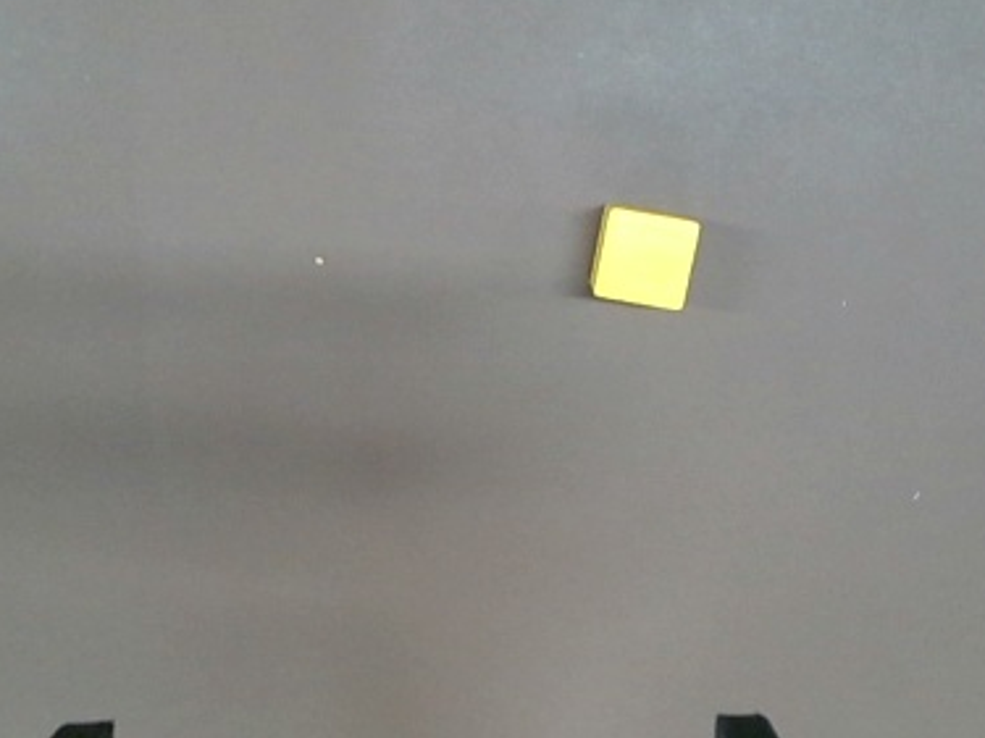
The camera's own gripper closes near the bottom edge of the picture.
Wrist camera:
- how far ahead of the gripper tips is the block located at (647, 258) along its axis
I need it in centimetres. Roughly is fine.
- 39 centimetres
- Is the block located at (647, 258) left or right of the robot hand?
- Right
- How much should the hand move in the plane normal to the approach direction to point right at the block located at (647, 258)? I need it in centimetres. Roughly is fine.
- 10 centimetres to the right / 7 centimetres up
